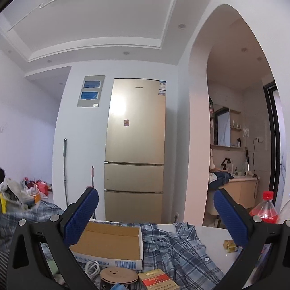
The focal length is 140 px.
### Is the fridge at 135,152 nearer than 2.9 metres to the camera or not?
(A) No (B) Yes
(B) Yes

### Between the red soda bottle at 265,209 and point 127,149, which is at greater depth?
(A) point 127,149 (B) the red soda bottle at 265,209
(A) point 127,149

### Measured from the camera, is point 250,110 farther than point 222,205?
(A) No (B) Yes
(B) Yes

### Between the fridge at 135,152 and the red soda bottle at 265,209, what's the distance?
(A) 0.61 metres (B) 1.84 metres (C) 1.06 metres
(C) 1.06 metres

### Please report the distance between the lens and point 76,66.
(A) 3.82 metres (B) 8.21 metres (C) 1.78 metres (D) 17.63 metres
(C) 1.78 metres

